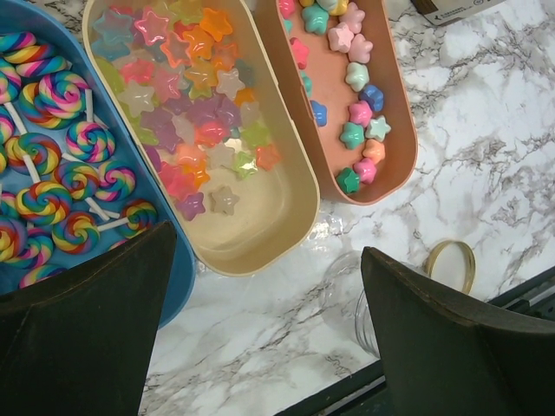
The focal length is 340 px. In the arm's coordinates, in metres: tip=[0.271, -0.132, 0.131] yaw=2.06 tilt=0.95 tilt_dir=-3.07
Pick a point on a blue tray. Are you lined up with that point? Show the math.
Blue tray: at (20, 16)
Spot straight below the gripper: (194, 232)
Offset right in the picture ≈ -0.095 m
Offset up in the picture ≈ 0.116 m
Picture right, in the arm's axes = (cos(yaw), sin(yaw)) = (cos(2.06), sin(2.06)) = (-0.470, 0.883)
Picture up, in the arm's axes = (-sin(yaw), cos(yaw)) = (-0.883, -0.470)
Move = offset right * picture right + offset up * picture up = -0.095 * (-0.470, 0.883) + 0.116 * (-0.883, -0.470) = (-0.058, -0.138) m
New position = tip + move = (0.271, -0.132) + (-0.058, -0.138) = (0.213, -0.270) m
Length of the move = sqrt((-0.058)^2 + (-0.138)^2) = 0.150 m
Lined up (within 0.02 m)? 0.150 >= 0.02, so no
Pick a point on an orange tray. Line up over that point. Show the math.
Orange tray: at (403, 146)
Spot straight below the gripper: (194, 232)
Offset right in the picture ≈ 0.183 m
Offset up in the picture ≈ 0.072 m
Picture right, in the arm's axes = (cos(yaw), sin(yaw)) = (cos(2.06), sin(2.06)) = (-0.470, 0.883)
Picture up, in the arm's axes = (-sin(yaw), cos(yaw)) = (-0.883, -0.470)
Move = offset right * picture right + offset up * picture up = 0.183 * (-0.470, 0.883) + 0.072 * (-0.883, -0.470) = (-0.150, 0.128) m
New position = tip + move = (0.271, -0.132) + (-0.150, 0.128) = (0.121, -0.004) m
Length of the move = sqrt((-0.150)^2 + 0.128^2) = 0.197 m
Lined up to begin with (within 0.02 m)? 0.197 >= 0.02, so no
